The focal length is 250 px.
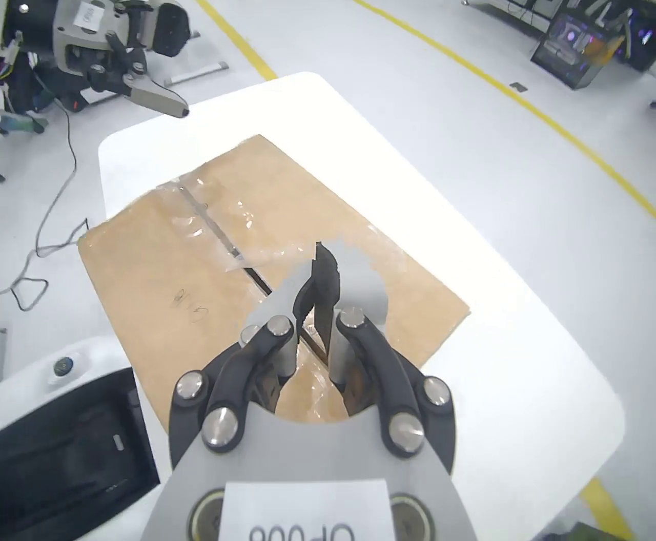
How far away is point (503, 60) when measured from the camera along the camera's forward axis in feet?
6.219

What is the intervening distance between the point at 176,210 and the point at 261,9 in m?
3.162

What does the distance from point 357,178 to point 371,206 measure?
74mm

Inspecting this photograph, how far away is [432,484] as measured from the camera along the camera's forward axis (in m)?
0.048

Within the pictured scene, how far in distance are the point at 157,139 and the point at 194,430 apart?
0.675 m

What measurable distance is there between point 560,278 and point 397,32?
240.8 cm

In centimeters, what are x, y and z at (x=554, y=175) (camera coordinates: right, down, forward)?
(145.5, -53.7, 134.8)

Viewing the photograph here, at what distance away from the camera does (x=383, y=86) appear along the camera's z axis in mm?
1679

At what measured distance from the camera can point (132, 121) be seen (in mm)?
1519

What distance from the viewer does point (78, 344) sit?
0.628 m

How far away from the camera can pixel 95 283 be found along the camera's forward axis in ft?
0.747

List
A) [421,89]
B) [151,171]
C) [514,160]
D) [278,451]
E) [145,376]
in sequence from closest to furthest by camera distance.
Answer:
1. [278,451]
2. [145,376]
3. [151,171]
4. [514,160]
5. [421,89]

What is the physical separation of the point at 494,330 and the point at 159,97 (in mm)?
502

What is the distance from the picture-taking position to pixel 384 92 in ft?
5.416

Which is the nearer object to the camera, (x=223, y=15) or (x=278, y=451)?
(x=278, y=451)

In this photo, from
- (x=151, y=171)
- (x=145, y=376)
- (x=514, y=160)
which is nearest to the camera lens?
(x=145, y=376)

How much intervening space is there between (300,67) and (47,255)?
1.956m

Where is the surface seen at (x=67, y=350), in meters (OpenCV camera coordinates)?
(-0.642, 0.224, 0.614)

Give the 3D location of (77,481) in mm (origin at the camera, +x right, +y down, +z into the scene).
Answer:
(-542, 501, 508)

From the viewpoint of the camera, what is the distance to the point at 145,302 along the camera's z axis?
0.219m

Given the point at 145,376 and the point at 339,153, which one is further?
the point at 339,153

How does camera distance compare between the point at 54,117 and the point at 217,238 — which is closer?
the point at 217,238

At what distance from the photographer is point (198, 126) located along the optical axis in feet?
1.854
